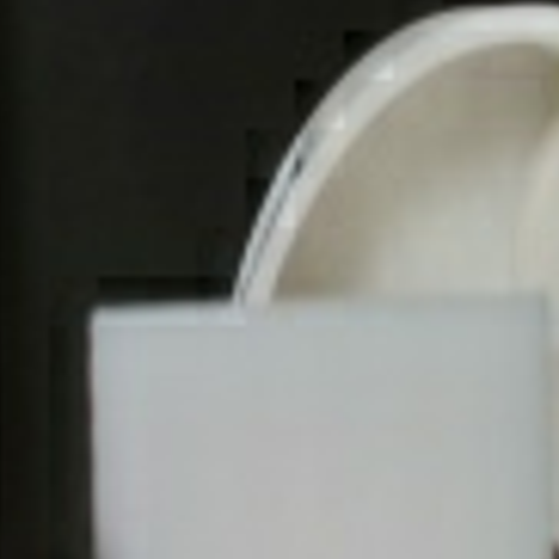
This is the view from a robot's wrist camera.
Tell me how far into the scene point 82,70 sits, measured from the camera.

About 17.5 cm

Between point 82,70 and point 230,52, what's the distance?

About 2.7 cm

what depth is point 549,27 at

About 16.4 cm

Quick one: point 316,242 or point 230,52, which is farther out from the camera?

Point 230,52

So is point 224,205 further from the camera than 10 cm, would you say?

Yes

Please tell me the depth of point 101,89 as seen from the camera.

About 17.5 cm

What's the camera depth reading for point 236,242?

About 17.9 cm

